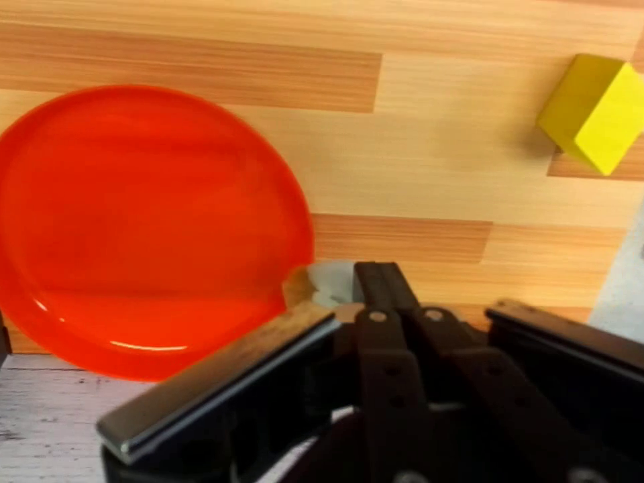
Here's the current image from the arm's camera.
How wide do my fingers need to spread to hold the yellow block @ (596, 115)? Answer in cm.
My estimate is 4.6 centimetres.
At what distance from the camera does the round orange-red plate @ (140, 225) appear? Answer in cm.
28.2 centimetres.
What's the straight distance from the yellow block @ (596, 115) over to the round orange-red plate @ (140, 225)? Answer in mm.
I get 243 millimetres.
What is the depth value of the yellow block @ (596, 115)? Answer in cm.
23.4 centimetres from the camera.
